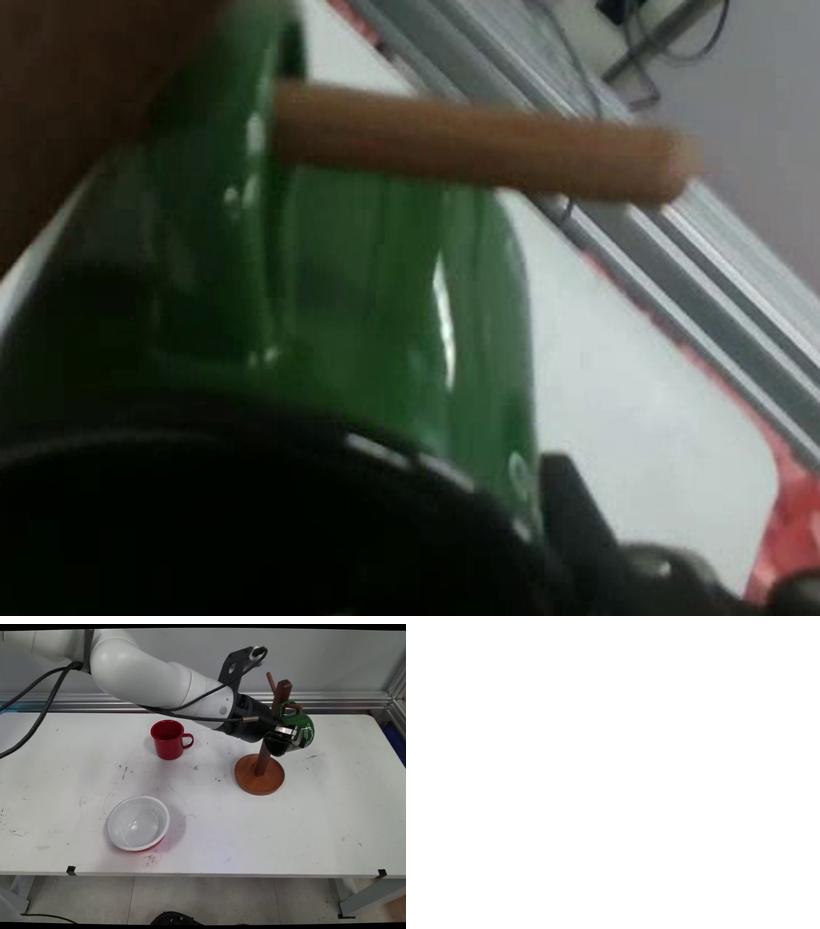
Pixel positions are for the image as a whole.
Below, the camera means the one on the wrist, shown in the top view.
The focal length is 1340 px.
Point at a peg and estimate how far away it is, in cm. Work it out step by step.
Position in the image: (478, 147)
Edge pixels: (279, 120), (693, 172)
Span in pixels = sqrt((693 - 279)**2 + (172 - 120)**2) = 417 px
Real span ~ 4.2 cm
Depth = focal length * real span / span in pixels = 1340 * 4.2 / 417 = 13.5 cm
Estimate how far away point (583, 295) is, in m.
0.673
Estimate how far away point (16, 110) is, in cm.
13.9
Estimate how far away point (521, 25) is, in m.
0.893
